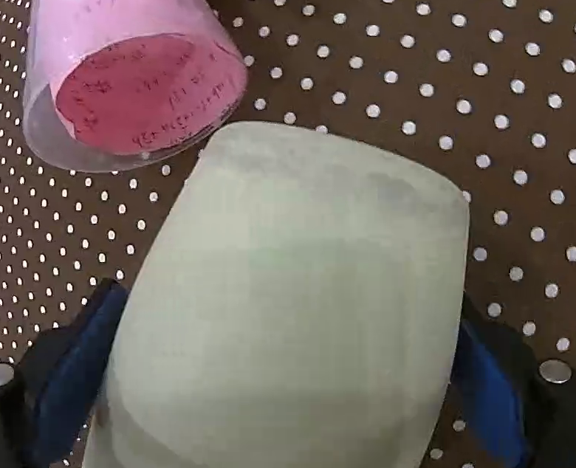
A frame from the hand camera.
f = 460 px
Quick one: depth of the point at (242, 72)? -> I'd say 5.0 inches.
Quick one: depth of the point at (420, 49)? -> I'd say 4.9 inches.
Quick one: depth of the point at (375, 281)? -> I'd say 3.2 inches.
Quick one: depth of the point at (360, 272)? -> I'd say 3.1 inches.
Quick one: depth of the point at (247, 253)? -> I'd say 3.2 inches.
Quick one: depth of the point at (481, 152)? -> I'd say 4.7 inches.
